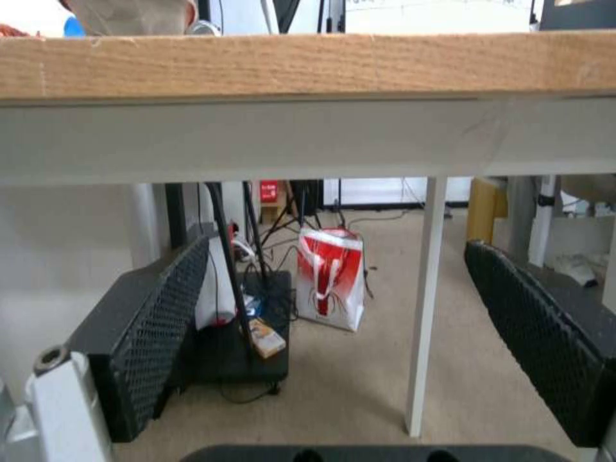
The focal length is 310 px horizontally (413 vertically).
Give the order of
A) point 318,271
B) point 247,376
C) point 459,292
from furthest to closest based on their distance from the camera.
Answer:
point 459,292 → point 318,271 → point 247,376

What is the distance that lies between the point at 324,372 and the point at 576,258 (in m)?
1.144

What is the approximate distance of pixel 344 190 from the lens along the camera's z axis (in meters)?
2.990

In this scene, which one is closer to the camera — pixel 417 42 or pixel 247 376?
pixel 417 42

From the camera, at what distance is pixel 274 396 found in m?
1.060

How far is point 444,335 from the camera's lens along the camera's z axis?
134.9cm

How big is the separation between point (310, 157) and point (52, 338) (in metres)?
1.053

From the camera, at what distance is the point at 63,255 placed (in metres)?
0.851

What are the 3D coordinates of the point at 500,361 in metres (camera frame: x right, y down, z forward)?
(0.734, 0.373, 1.201)

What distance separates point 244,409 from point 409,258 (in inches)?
54.16

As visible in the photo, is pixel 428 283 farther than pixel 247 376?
No

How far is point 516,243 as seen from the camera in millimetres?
1580

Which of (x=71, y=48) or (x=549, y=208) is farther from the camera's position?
(x=549, y=208)

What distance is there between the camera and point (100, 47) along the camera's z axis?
0.144m

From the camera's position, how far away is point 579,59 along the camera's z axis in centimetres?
14.6

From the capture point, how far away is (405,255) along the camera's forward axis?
210.4 cm

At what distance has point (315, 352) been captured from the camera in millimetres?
1255

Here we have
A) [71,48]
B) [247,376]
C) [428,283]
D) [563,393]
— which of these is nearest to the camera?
[563,393]

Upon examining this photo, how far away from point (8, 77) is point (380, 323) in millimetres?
1418

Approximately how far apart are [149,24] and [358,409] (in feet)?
3.187

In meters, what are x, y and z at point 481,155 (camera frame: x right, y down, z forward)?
(0.132, -0.045, 0.241)

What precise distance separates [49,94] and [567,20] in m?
1.410

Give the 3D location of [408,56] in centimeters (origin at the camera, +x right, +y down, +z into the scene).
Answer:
(4.6, -6.2, 14.6)
